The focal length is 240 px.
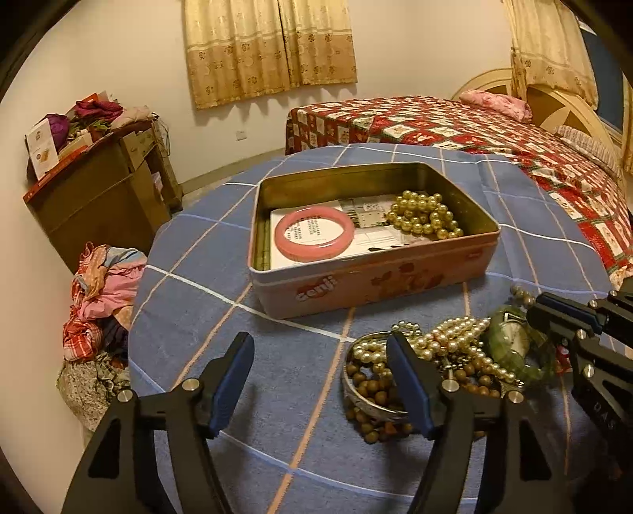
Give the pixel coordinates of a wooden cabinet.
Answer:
(98, 189)

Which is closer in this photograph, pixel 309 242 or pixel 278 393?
pixel 278 393

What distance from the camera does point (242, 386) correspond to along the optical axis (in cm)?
9.4

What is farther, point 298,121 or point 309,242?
point 298,121

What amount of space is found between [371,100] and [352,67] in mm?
1100

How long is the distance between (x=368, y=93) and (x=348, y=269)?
270.6cm

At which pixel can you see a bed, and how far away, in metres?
(475, 138), 0.476 metres

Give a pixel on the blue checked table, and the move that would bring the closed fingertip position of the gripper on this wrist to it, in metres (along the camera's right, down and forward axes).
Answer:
(189, 316), offset (-0.105, 0.001, 0.045)

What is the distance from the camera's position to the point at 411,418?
7.2 cm

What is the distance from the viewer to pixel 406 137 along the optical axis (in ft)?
1.79

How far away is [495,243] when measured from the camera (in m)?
0.16

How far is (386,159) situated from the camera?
0.37 metres

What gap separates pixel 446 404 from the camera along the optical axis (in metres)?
0.06

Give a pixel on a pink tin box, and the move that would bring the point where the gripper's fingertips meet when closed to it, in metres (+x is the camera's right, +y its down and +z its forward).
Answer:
(372, 276), offset (0.036, -0.032, 0.030)

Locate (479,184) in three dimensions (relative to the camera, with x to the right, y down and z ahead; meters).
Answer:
(0.250, -0.138, 0.303)

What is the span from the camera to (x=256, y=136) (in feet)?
6.35

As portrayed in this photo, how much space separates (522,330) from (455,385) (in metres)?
0.10

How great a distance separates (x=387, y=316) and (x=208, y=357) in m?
0.13

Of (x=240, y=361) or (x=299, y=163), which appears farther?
(x=299, y=163)

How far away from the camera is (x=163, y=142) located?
4.835 feet

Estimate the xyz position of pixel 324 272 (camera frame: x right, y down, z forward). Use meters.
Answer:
(0.003, 0.000, 0.152)

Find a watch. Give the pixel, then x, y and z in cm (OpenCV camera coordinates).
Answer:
[514,344], at (12.7, 4.7, 11.5)

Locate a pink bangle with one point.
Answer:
(314, 233)
